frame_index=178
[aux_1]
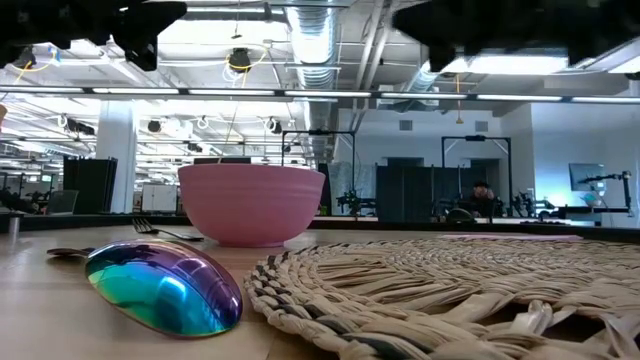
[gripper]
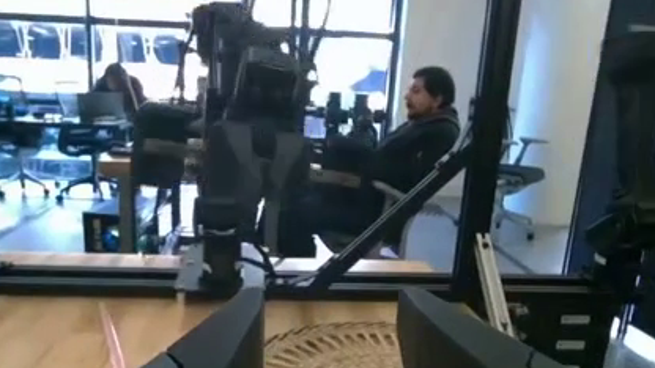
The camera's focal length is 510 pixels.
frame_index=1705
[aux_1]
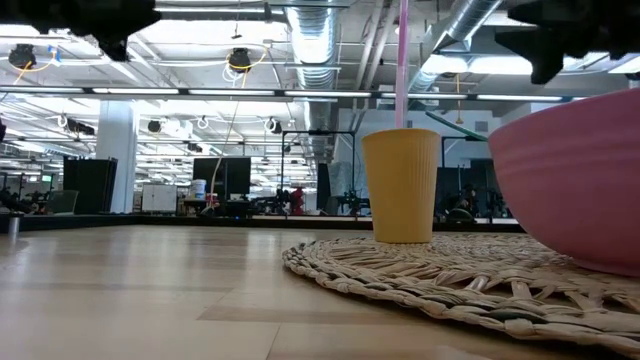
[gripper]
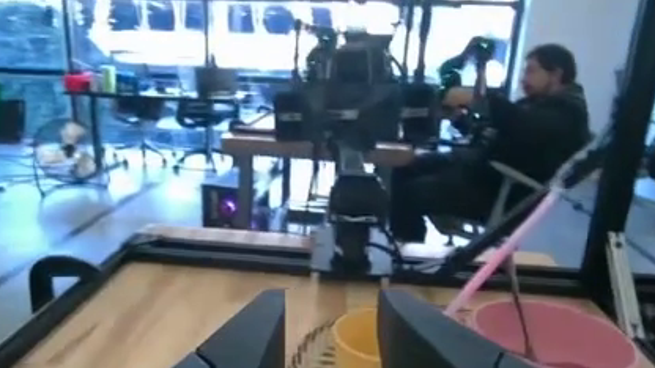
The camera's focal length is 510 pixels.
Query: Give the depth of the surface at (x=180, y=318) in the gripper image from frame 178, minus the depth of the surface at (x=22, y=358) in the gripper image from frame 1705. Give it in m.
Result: 0.11 meters
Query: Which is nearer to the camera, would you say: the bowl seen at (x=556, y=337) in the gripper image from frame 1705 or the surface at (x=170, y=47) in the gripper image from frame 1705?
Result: the bowl seen at (x=556, y=337) in the gripper image from frame 1705
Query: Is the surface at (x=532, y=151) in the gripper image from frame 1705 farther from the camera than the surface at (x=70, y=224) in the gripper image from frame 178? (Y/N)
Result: N
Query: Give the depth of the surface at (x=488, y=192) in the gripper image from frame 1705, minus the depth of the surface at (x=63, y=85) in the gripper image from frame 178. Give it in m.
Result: -1.72 meters
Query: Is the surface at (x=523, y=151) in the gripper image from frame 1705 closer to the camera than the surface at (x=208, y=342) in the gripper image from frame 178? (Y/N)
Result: N
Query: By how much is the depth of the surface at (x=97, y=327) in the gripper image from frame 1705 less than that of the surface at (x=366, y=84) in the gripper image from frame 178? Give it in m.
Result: 3.49 meters
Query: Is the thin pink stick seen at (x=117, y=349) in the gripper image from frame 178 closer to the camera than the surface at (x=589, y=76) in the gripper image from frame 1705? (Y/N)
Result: Y
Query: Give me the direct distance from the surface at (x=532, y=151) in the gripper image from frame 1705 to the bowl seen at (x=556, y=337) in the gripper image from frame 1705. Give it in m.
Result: 1.80 meters
